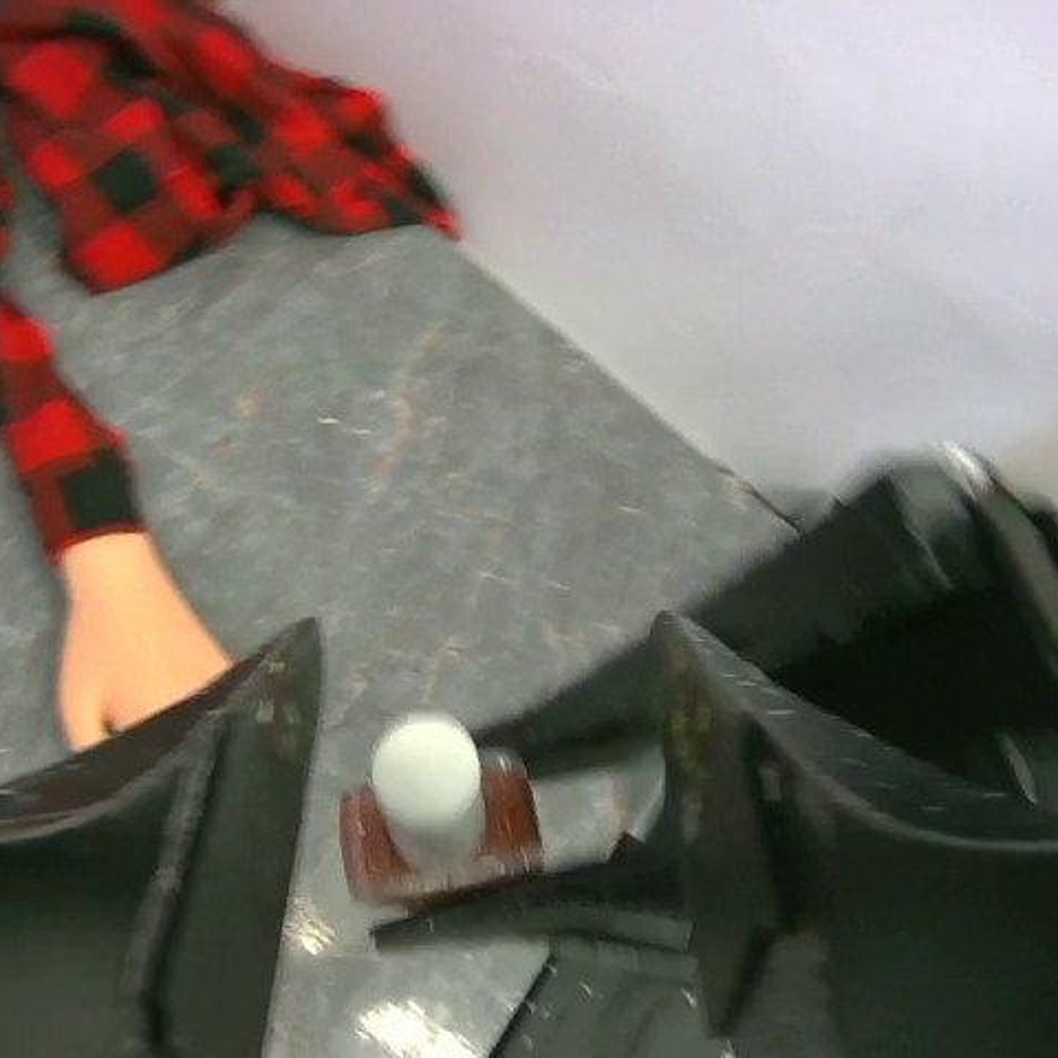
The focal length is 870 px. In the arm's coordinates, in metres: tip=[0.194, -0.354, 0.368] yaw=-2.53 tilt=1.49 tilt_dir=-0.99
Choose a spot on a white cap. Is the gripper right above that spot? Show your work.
White cap: at (426, 776)
Where the gripper would land: (240, 952)
Error right in the picture ~ -0.014 m, ignoring height (the point only appears right of the landing spot because of the viewpoint)
Error up in the picture ~ -0.030 m, ignoring height (the point only appears above the landing spot because of the viewpoint)
Picture right, in the arm's axes = (cos(yaw), sin(yaw)) = (cos(-2.53), sin(-2.53)) = (-0.819, -0.574)
Picture up, in the arm's axes = (-sin(yaw), cos(yaw)) = (0.574, -0.819)
Move = error right * picture right + error up * picture up = -0.014 * (-0.819, -0.574) + (-0.030) * (0.574, -0.819) = (-0.006, 0.033) m
Goal = tip + move = (0.194, -0.354) + (-0.006, 0.033) = (0.188, -0.321) m
Length of the move = sqrt((-0.006)**2 + 0.033**2) = 0.034 m
Lined up (within 0.02 m)? 0.034 >= 0.02, so no
